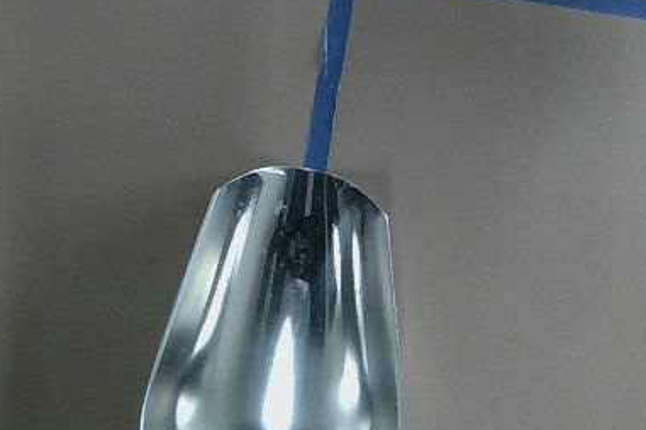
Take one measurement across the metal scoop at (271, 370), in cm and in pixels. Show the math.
Physical size ≈ 9.5 cm
Endpoints: (153, 370), (397, 370)
Size in pixels = 397 - 153 = 244 px
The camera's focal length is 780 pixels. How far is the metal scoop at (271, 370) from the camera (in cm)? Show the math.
Depth = focal length · physical size / size in pixels = 780 · 9.5 / 244 = 30.4 cm
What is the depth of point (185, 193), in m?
0.329
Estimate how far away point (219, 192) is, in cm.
31.5
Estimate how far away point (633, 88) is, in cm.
33.0
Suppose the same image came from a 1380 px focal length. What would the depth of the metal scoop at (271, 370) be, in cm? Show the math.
Depth = focal length · physical size / size in pixels = 1380 · 9.5 / 244 = 53.7 cm
